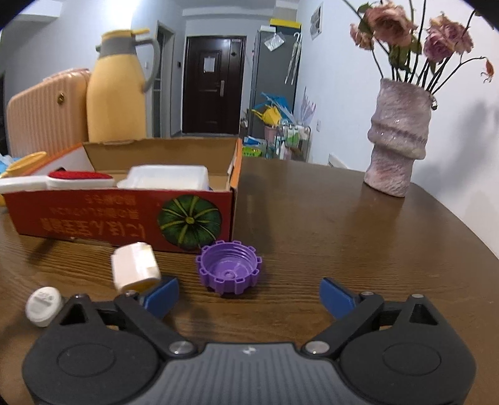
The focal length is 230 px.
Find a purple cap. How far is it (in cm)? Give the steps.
Location: (227, 266)
Edges: (197, 267), (260, 267)
Span in pixels = 260 - 197 = 63 px
Actual span ≈ 5.2 cm
Depth = focal length × actual span / span in pixels = 230 × 5.2 / 63 = 19.0 cm
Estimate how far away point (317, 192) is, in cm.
38.8
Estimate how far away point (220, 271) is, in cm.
19.1
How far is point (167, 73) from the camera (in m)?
3.154
